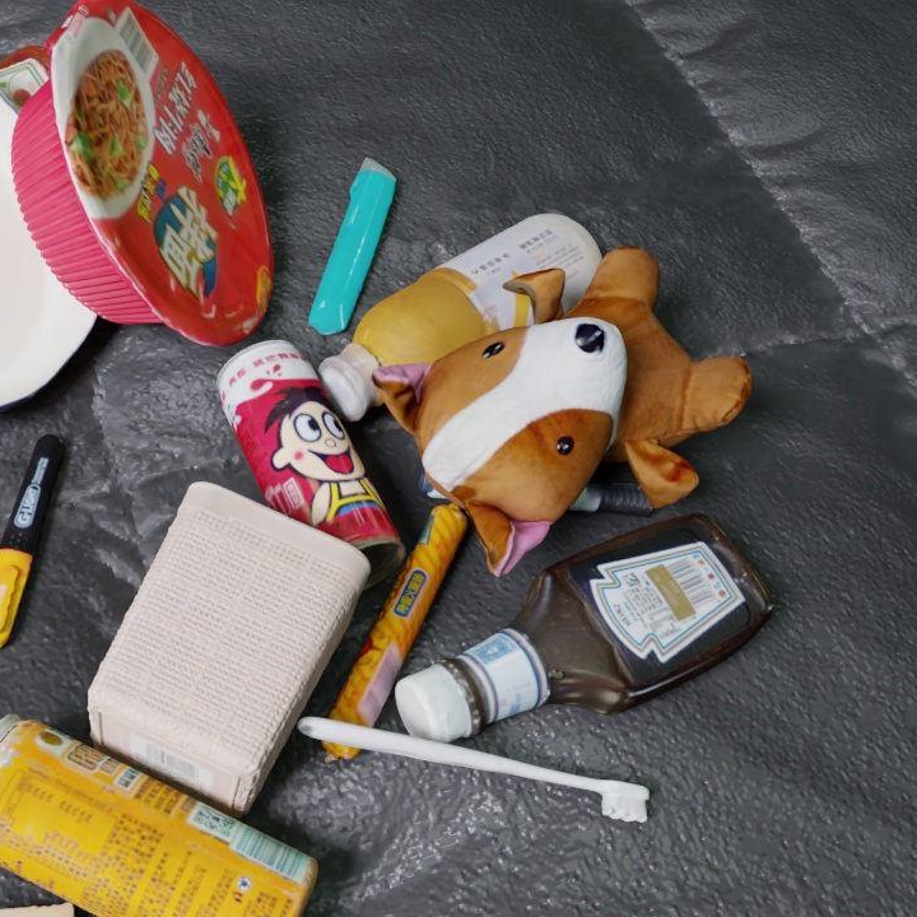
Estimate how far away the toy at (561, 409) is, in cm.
59.9
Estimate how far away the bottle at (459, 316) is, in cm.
66.7
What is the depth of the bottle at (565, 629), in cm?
57.7
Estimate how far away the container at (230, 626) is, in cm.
52.1
